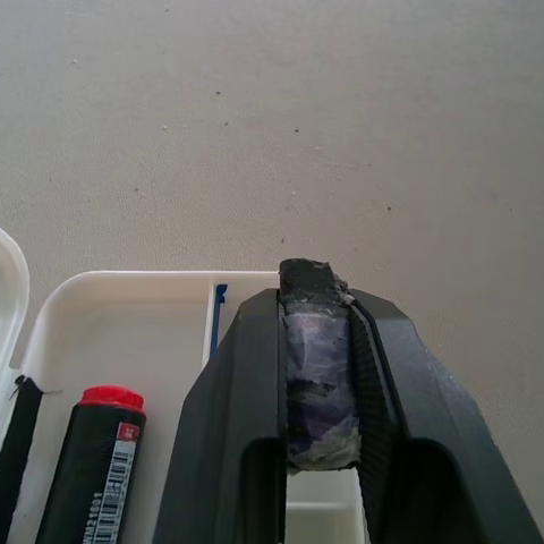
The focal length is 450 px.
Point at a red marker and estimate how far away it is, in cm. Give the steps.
Position in the image: (95, 455)
Endpoints: (58, 460), (130, 477)
Size in pixels = √((130 - 58)² + (477 - 460)²) = 74 px
Real size ≈ 2.2 cm
Depth = focal length · real size / size in pixels = 450 · 2.2 / 74 = 13.4 cm
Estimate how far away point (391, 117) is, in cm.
23.2
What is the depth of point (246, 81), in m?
0.245
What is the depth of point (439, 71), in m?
0.251
